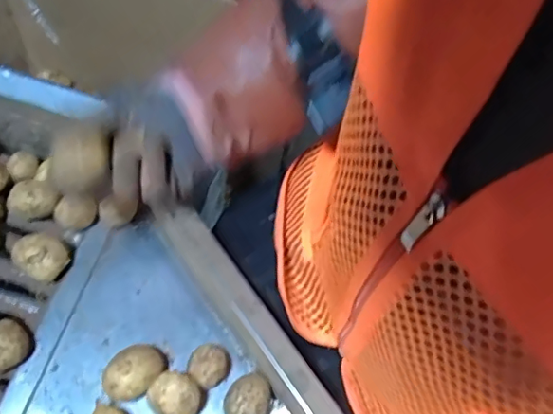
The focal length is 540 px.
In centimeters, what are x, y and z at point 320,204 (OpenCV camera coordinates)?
(3.9, -0.1, 51.7)

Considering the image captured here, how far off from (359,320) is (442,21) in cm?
18.4

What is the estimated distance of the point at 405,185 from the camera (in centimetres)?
25.3

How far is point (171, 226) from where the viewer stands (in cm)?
53.9

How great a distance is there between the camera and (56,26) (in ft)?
2.966

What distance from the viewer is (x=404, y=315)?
0.290 m

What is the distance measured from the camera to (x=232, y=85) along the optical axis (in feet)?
1.416

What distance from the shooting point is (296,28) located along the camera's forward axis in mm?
428

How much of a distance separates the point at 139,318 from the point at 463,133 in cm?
39.6

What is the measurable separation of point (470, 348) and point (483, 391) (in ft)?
0.077

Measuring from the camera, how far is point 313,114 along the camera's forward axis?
435mm

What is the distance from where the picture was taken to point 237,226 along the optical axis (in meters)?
0.571

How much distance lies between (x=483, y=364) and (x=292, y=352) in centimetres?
23.7

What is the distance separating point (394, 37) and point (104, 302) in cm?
38.9

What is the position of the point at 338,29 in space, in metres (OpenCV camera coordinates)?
(0.044, -0.131, 0.432)

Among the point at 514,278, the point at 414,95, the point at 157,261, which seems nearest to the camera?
the point at 514,278

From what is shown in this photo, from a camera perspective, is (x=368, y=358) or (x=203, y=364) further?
(x=203, y=364)

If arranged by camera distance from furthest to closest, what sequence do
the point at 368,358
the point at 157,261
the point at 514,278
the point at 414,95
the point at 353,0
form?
the point at 157,261 → the point at 353,0 → the point at 368,358 → the point at 414,95 → the point at 514,278

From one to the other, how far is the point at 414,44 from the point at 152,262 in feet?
1.263

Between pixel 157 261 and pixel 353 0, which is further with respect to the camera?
pixel 157 261

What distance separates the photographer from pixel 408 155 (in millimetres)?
247

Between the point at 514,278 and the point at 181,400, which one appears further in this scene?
the point at 181,400

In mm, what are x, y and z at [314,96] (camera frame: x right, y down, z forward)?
(27, -84, 439)
